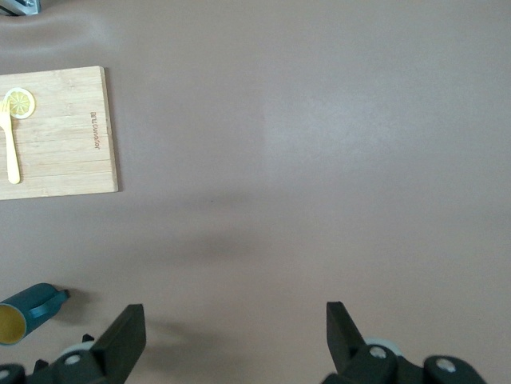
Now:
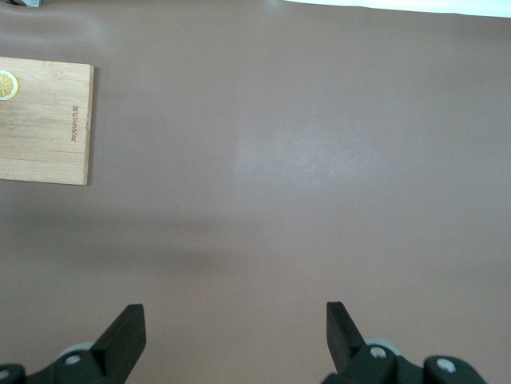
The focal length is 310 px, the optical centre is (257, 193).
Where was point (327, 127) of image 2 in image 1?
[361, 90]
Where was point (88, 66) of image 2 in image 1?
[98, 68]
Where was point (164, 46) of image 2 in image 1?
[170, 30]
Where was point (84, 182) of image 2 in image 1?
[115, 189]
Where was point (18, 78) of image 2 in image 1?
[33, 93]
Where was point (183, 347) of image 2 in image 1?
[239, 339]
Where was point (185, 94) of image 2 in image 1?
[201, 79]
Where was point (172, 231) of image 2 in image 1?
[211, 226]
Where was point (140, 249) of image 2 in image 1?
[182, 248]
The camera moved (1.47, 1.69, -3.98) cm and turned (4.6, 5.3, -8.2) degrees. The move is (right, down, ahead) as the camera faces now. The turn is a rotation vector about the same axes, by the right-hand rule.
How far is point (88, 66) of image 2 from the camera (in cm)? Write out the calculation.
In image 1: (98, 68)
Lens distortion: small
With the camera's turn undone = (98, 68) rotated by (-4.6, -5.3, 8.2) degrees = (84, 67)
Shift in x = 84 − 88 = -4 px, too small to triangulate
Depth by eye ≈ 60.3 cm
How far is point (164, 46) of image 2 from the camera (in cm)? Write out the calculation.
In image 1: (170, 30)
Lens distortion: small
With the camera's turn undone = (170, 30) rotated by (-4.6, -5.3, 8.2) degrees = (165, 44)
Shift in y = 44 − 46 = -2 px, too small to triangulate
Depth by eye ≈ 61.8 cm
